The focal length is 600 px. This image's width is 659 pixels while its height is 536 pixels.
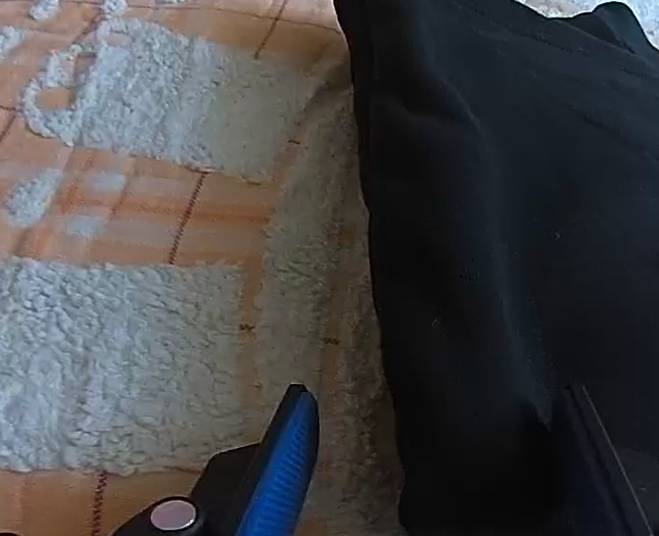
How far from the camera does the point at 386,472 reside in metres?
0.136

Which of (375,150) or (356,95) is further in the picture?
(356,95)

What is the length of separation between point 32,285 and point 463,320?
0.116m

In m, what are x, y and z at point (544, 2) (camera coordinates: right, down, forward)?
(0.120, -0.155, 0.310)

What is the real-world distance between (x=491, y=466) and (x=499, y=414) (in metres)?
0.011

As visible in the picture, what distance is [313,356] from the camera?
155 millimetres

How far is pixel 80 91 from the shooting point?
205mm

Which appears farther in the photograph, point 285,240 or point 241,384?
point 285,240

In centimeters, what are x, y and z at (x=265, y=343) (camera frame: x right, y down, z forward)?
(-1.7, 1.9, 15.6)

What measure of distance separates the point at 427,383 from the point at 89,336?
0.087 m

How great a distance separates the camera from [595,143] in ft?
0.588

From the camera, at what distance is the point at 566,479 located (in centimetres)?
10.2

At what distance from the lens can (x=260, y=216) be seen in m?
0.182

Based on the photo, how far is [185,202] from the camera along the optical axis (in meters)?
0.181

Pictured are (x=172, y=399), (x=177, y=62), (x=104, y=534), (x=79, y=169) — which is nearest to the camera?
(x=104, y=534)

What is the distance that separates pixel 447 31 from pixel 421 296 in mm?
106

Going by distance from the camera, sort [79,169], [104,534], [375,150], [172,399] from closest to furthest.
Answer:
[104,534], [172,399], [375,150], [79,169]

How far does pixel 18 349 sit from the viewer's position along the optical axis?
5.57 inches

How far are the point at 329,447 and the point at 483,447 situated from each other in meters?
0.040

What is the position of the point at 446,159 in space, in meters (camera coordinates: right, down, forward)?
(0.030, -0.028, 0.154)

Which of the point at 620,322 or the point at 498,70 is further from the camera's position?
the point at 498,70

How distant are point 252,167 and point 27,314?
8.5 centimetres

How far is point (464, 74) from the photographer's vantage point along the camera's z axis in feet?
0.595
